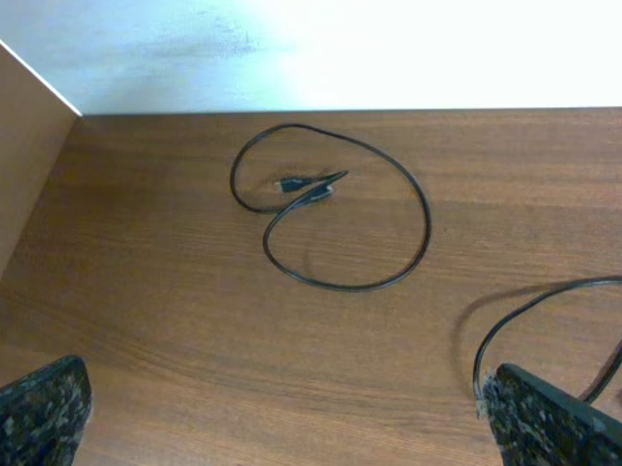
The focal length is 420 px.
1. what is distance of the point at (x=235, y=113) to the camera
In m, please. Reply in plain English.
0.693m, roughly.
2. Not the pixel distance, the real one: how far is the point at (x=267, y=378) from the point at (x=397, y=45)? In m, please. Reply in plain English.
Best guess: 0.435m.
3. Looking at this photo, is the point at (x=172, y=133) or the point at (x=237, y=290) farther from where the picture was taken? Reply in plain English.
My answer is the point at (x=172, y=133).
4. Could you tell me how far apart the point at (x=172, y=133) and the point at (x=605, y=159) really are? In m, please. Reply in plain English.
Around 0.626m, point to point.
5. Looking at this photo, what's the depth of the point at (x=605, y=159)? In m, please. Reply in plain English.
About 0.514m.
6. Which of these two is further from the camera: the point at (x=605, y=310), the point at (x=397, y=45)? Reply in plain English.
The more distant is the point at (x=397, y=45).
7. Between the point at (x=235, y=113) and the point at (x=605, y=310), how far is it? In m, please. Reply in plain English.
Roughly 0.573m in a straight line.
